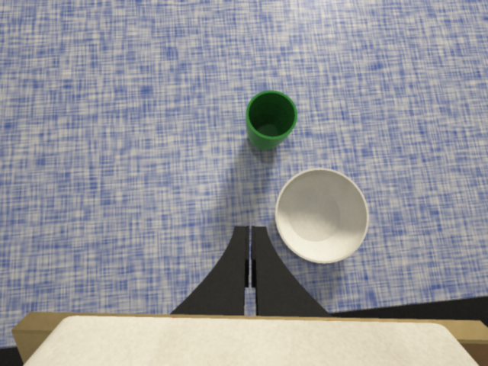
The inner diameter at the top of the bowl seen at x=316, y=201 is 10 centimetres.
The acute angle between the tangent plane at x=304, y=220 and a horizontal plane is 0°.
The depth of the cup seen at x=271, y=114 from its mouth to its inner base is 6 centimetres.
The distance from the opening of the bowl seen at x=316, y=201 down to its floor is 3 centimetres.
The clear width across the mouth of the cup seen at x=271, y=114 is 5 centimetres.
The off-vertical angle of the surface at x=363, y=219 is 11°.
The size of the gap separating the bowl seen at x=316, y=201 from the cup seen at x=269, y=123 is 4 centimetres.
